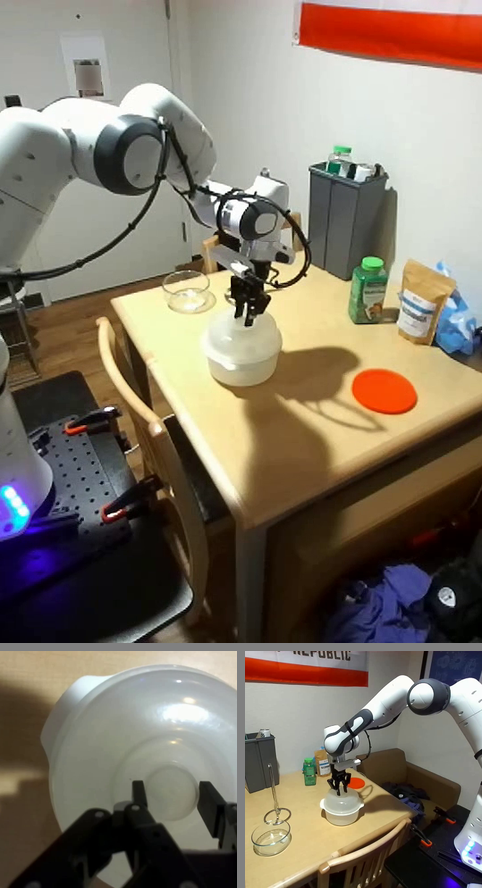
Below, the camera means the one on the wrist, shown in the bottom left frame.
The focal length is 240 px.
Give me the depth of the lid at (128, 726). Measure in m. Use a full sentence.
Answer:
Along the camera's viewing axis, the lid at (128, 726) is 0.176 m out.
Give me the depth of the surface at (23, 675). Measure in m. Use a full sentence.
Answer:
Along the camera's viewing axis, the surface at (23, 675) is 0.299 m out.
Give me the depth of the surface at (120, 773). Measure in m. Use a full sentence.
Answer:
Along the camera's viewing axis, the surface at (120, 773) is 0.183 m out.
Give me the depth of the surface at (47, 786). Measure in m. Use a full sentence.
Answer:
Along the camera's viewing axis, the surface at (47, 786) is 0.313 m out.
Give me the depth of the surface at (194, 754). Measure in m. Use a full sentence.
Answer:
Along the camera's viewing axis, the surface at (194, 754) is 0.181 m out.
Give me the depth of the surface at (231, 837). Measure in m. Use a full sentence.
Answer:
Along the camera's viewing axis, the surface at (231, 837) is 0.103 m out.
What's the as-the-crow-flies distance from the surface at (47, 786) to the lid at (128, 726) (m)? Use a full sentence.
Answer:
The real-world distance between the surface at (47, 786) and the lid at (128, 726) is approximately 0.177 m.
